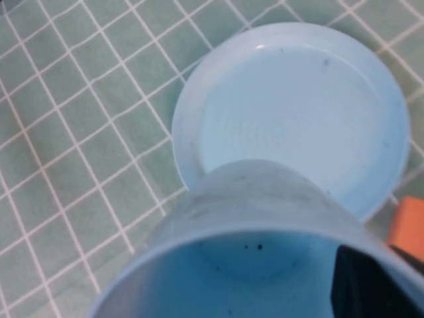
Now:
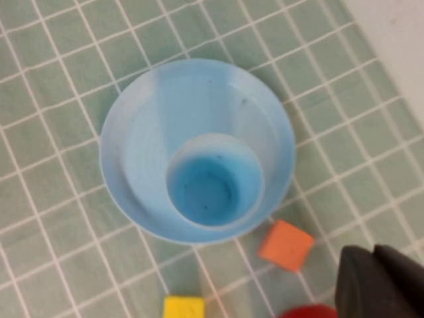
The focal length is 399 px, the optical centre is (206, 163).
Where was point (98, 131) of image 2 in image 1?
[169, 129]
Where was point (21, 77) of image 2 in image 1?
[89, 90]
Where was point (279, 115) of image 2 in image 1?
[376, 68]
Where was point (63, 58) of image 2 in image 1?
[125, 62]
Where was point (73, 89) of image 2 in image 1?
[140, 91]
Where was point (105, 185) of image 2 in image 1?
[185, 186]
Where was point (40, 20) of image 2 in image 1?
[99, 30]
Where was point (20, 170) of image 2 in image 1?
[100, 184]
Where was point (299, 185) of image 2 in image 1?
[420, 148]
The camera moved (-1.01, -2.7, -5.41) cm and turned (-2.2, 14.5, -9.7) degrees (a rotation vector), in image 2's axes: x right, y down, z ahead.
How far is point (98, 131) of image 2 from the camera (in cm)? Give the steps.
Match in image 1: (169, 129)
Lens distortion: small
Corrected for the turn = (169, 129) rotated by (2.2, -14.5, 9.7) degrees = (71, 96)
Shift in y = 96 − 131 = -35 px
Pixels from centre = 96 − 163 = -67 px
Depth = (focal length × move down − pixels from centre × move ahead) / shift = (399 × (-2.7) − (-67) × (-5.41)) / (-35) = (-1077.3 − 362.47) / (-35) = -1439.77 / (-35) = 41.1 cm
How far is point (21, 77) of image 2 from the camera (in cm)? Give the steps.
Match in image 1: (89, 90)
Lens distortion: small
Corrected for the turn = (89, 90) rotated by (2.2, -14.5, 9.7) degrees = (-15, 35)
Shift in y = 35 − 77 = -42 px
Pixels from centre = 35 − 163 = -128 px
Depth = (focal length × move down − pixels from centre × move ahead) / shift = (399 × (-2.7) − (-128) × (-5.41)) / (-42) = (-1077.3 − 692.48) / (-42) = -1769.78 / (-42) = 42.1 cm
